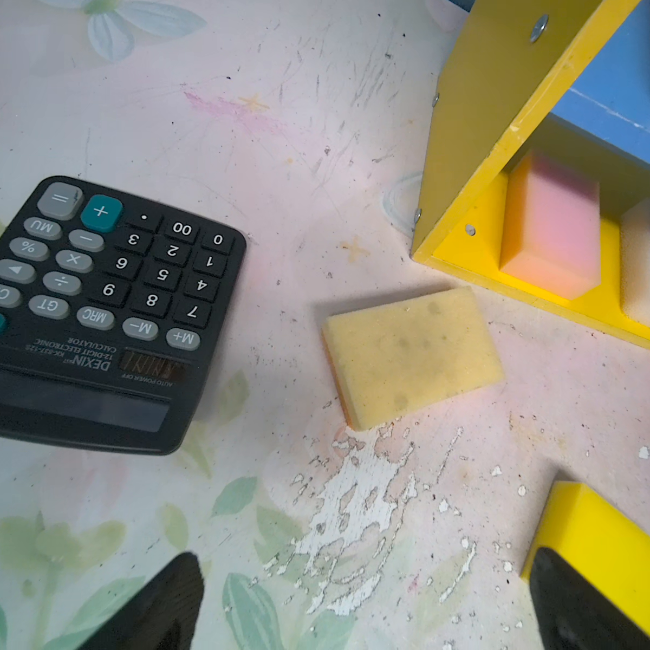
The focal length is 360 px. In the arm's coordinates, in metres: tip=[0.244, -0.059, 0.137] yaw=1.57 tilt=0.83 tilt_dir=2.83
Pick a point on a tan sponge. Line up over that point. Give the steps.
Tan sponge: pixel (410, 355)
Spot straight below the gripper: (286, 520)
Offset right in the picture ≈ 0.074 m
Offset up in the picture ≈ 0.094 m
Picture right, in the arm's axes = (cos(yaw), sin(yaw)) = (cos(1.57), sin(1.57)) = (0.001, 1.000)
Picture up, in the arm's axes = (-sin(yaw), cos(yaw)) = (-1.000, 0.001)
Move = offset right × picture right + offset up × picture up = 0.074 × (0.001, 1.000) + 0.094 × (-1.000, 0.001) = (-0.094, 0.074) m
New position = tip + move = (0.244, -0.059) + (-0.094, 0.074) = (0.150, 0.015) m
Distance to move = √((-0.094)² + 0.074²) = 0.120 m
Lined up before moving (within 0.02 m)? 0.120 ≥ 0.02, so no
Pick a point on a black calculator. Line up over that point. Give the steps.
Black calculator: pixel (81, 304)
Spot straight below the gripper: (286, 520)
Offset right in the picture ≈ -0.115 m
Offset up in the picture ≈ 0.105 m
Picture right, in the arm's axes = (cos(yaw), sin(yaw)) = (cos(1.57), sin(1.57)) = (0.001, 1.000)
Picture up, in the arm's axes = (-sin(yaw), cos(yaw)) = (-1.000, 0.001)
Move = offset right × picture right + offset up × picture up = -0.115 × (0.001, 1.000) + 0.105 × (-1.000, 0.001) = (-0.105, -0.115) m
New position = tip + move = (0.244, -0.059) + (-0.105, -0.115) = (0.139, -0.174) m
Distance to move = √((-0.105)² + (-0.115)²) = 0.156 m
Lined up before moving (within 0.02 m)? 0.156 ≥ 0.02, so no
